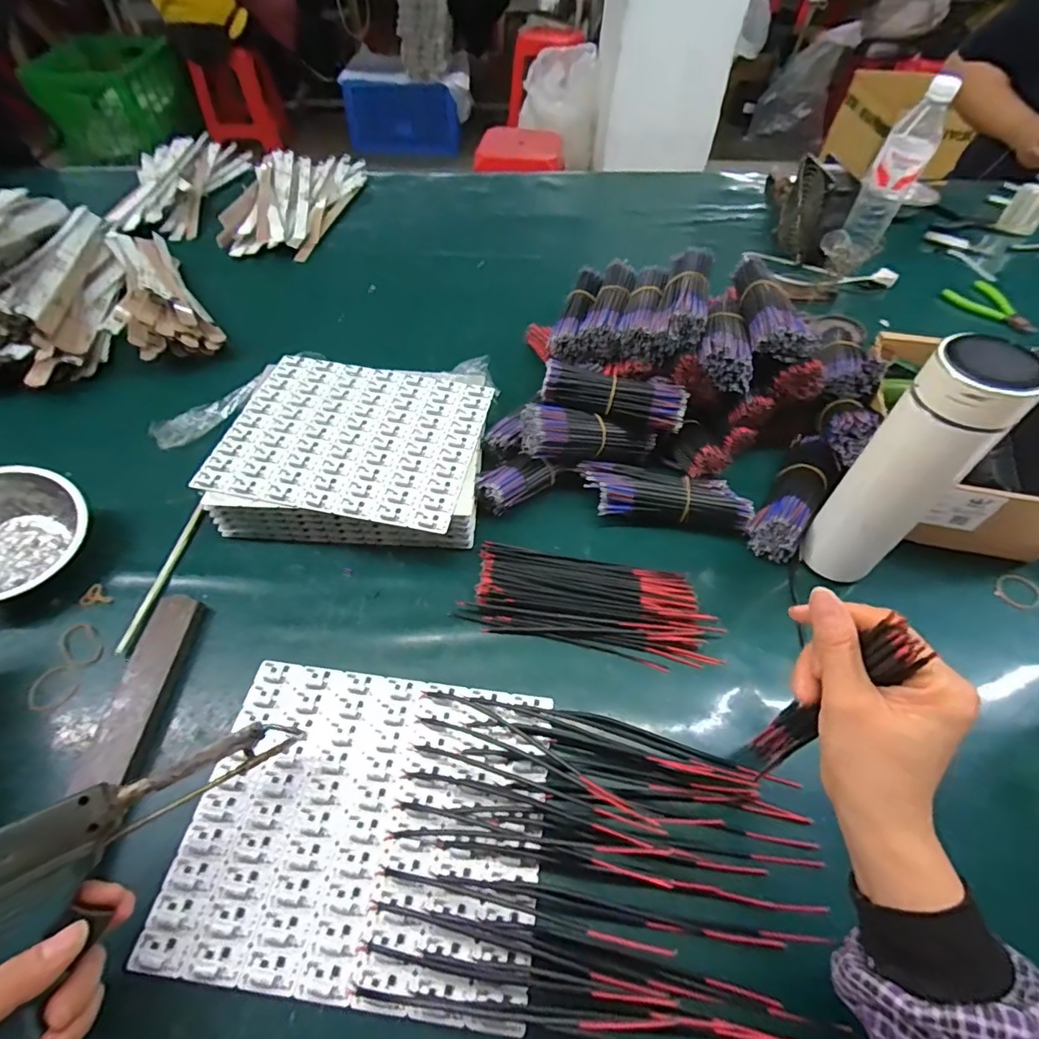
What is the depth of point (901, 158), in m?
0.73
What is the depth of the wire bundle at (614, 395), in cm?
54.1
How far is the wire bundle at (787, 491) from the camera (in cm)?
52.3
